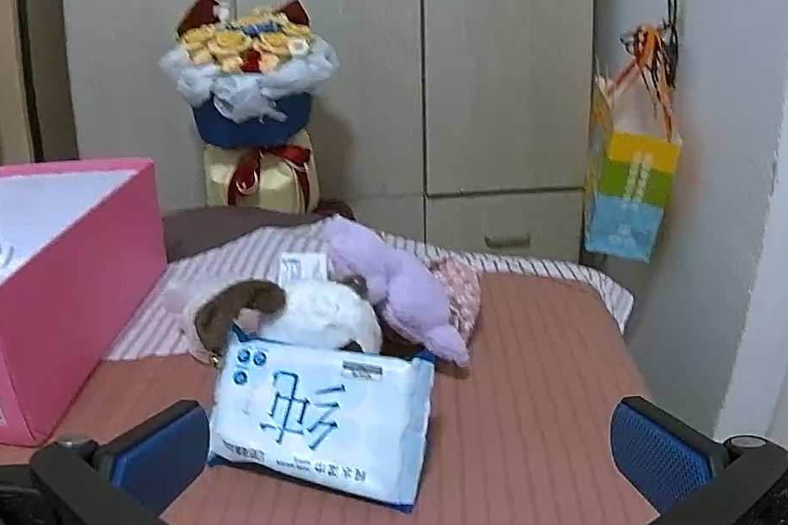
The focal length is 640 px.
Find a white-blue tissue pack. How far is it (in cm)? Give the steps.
Location: (321, 415)
Opposite edges: (214, 401), (426, 434)
Size in pixels = √((426 − 214)² + (434 − 401)²) = 215 px
Physical size ≈ 11.9 cm
Distance from the camera = focal length × physical size ÷ size in pixels = 640 × 11.9 ÷ 215 = 35.4 cm
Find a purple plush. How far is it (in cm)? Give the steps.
Location: (410, 300)
Opposite edges: (328, 222), (467, 351)
Size in pixels = √((467 − 328)² + (351 − 222)²) = 190 px
Physical size ≈ 12.5 cm
Distance from the camera = focal length × physical size ÷ size in pixels = 640 × 12.5 ÷ 190 = 42.1 cm
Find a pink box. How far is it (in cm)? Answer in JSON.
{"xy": [22, 269], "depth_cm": 33.2}
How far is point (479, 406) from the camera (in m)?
0.404
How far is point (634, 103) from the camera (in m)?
0.888
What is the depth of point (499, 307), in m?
0.531
